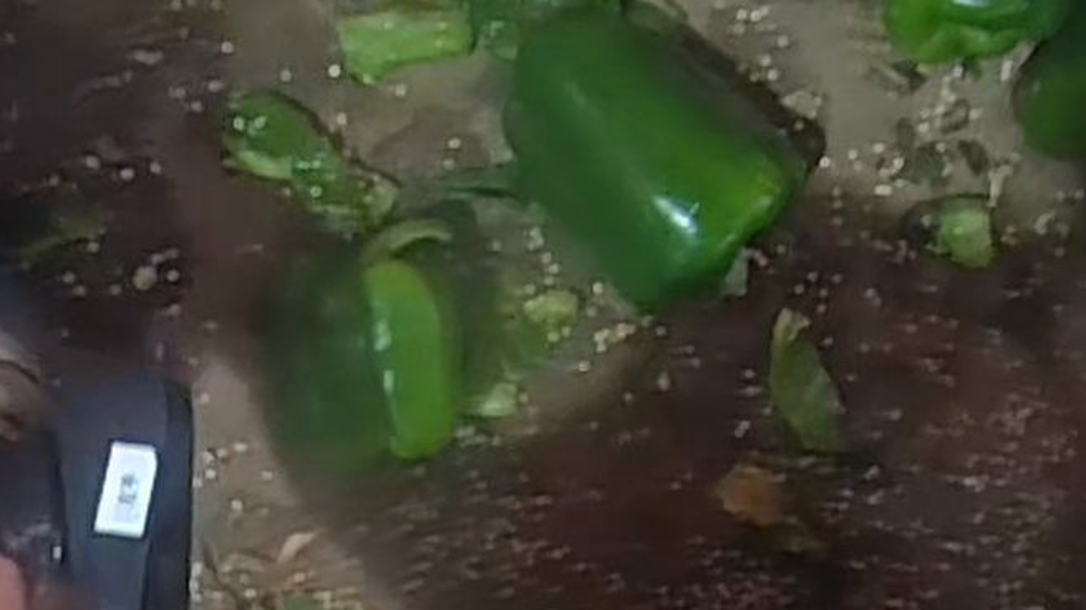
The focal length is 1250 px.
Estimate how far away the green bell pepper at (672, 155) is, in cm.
49.7
